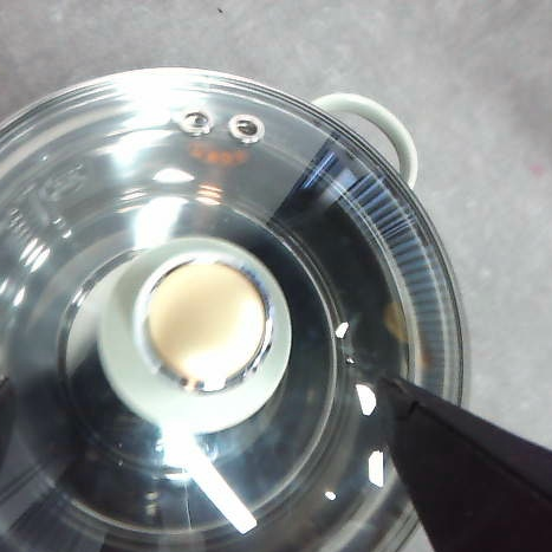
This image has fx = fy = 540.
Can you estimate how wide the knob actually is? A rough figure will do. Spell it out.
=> Four centimetres
